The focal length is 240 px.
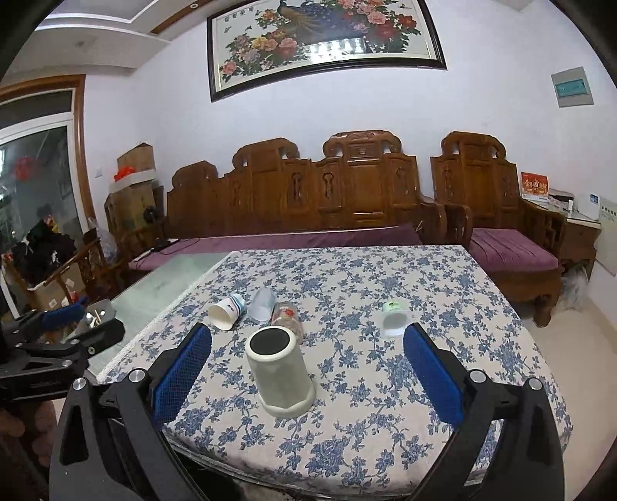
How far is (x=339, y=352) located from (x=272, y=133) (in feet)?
5.285

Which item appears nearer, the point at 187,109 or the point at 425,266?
the point at 425,266

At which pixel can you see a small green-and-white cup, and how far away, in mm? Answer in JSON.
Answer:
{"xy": [393, 319], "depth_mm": 439}

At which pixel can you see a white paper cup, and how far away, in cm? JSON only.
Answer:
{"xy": [226, 310], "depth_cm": 51.9}

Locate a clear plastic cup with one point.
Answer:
(263, 303)

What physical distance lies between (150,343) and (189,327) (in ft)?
0.402

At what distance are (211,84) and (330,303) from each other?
199.8 centimetres

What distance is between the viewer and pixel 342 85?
1304mm

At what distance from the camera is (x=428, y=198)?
3.907 feet

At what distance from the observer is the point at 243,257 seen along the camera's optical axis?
979 mm

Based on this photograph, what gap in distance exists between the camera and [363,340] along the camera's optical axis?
1.489 feet

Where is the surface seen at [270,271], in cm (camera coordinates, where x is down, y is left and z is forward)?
(3.9, 12.6, 81.9)

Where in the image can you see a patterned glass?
(286,314)

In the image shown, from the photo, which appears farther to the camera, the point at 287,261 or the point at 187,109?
the point at 187,109

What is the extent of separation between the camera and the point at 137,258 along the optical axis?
60.32 inches

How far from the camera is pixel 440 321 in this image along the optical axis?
458 millimetres

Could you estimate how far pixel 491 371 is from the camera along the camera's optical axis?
0.296 meters

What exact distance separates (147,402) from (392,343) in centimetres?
45.0

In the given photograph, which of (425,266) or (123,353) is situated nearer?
(123,353)

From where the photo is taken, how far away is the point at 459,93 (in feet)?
3.552

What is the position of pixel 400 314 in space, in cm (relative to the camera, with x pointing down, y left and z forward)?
(10.7, -18.3, 43.3)
